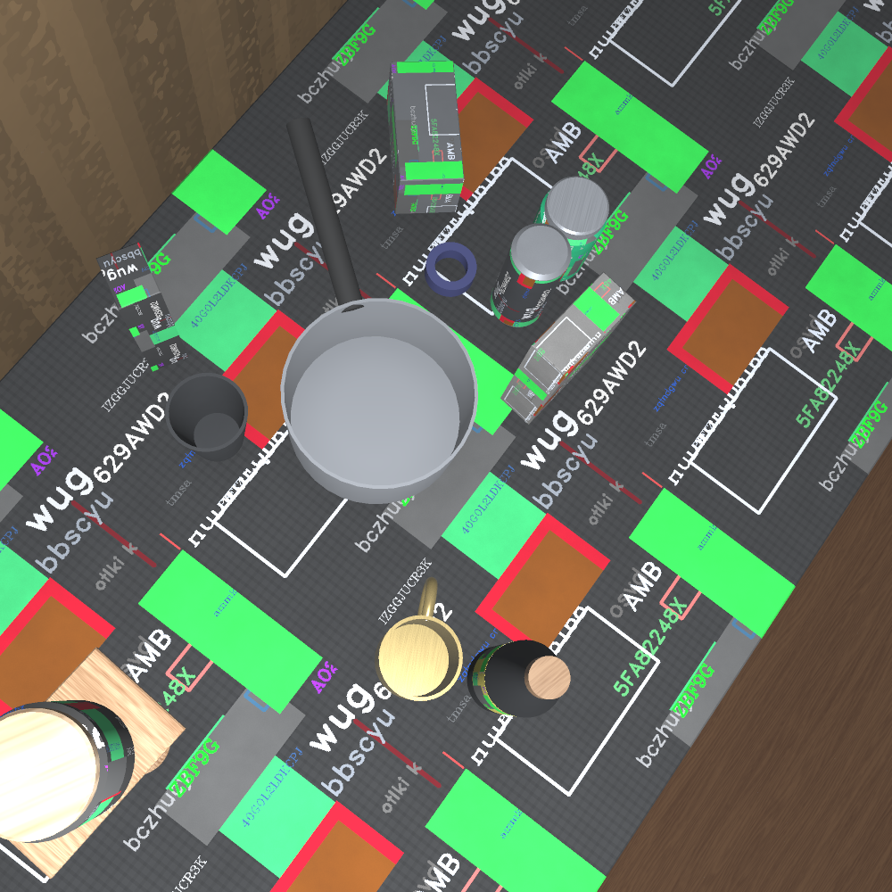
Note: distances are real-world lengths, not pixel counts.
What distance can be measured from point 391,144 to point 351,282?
199 millimetres

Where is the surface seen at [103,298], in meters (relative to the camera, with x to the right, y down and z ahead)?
(-0.323, -0.139, 1.032)

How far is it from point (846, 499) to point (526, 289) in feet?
1.262

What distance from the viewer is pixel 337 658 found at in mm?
984

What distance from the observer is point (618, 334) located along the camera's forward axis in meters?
1.078

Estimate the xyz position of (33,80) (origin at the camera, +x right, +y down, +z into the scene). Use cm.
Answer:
(-46.4, -41.1, 123.2)

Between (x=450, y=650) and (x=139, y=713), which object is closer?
(x=139, y=713)

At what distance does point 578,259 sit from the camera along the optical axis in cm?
102.6

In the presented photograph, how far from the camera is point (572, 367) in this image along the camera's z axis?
0.887 metres

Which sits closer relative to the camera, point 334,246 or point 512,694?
point 512,694

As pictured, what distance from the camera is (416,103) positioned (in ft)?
3.371

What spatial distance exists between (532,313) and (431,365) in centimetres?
10.8

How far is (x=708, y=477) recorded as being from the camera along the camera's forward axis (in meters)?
1.057

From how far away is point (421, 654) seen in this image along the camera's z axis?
98.9cm

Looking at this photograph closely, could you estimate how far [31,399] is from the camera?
1.005 meters

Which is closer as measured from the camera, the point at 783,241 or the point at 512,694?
the point at 512,694

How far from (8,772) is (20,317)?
111.4cm
